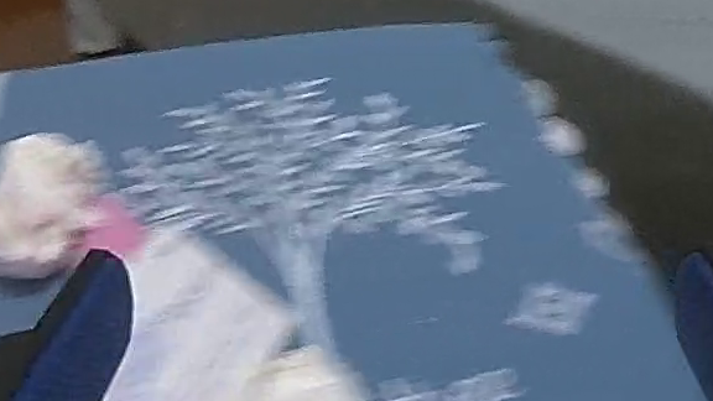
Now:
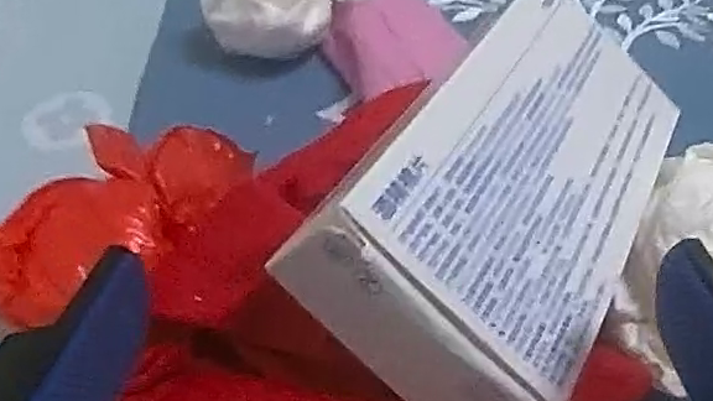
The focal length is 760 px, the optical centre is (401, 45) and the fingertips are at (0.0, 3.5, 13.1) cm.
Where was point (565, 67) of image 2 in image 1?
[171, 304]
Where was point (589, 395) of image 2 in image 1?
out of view
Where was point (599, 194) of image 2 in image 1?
[191, 400]
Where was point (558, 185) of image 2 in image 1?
[157, 395]
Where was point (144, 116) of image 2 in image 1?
out of view
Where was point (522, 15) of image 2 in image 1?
[145, 263]
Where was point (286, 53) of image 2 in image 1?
[40, 275]
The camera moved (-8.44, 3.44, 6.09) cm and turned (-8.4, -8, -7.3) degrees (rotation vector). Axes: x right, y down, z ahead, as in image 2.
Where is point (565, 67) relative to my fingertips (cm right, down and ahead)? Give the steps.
In image 1: (171, 304)
Lens distortion: too large to triangulate
Depth ≈ 17.1 cm
Right of the camera = (x − centre x) × depth ÷ focal length = (565 − 401) × 17.1 ÷ 760 = 3.7 cm
Down from the camera = (y − centre y) × depth ÷ focal length = (67 − 45) × 17.1 ÷ 760 = 0.5 cm
Offset = (right, down, depth) − fingertips = (3.7, 0.5, 17.1) − (0.0, 3.5, 13.1) = (3.7, -3.0, 4.0) cm
Between the fingers? no
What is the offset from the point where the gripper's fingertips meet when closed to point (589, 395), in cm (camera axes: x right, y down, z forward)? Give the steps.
In image 1: out of view, so can't triangulate
Depth ≈ 14.7 cm
Right of the camera ≈ 4.0 cm
Down from the camera ≈ 7.5 cm
Offset = (right, down, depth) − fingertips = (4.0, 7.5, 14.7) − (0.0, 3.5, 13.1) = (4.0, 4.0, 1.6) cm
Between the fingers? no
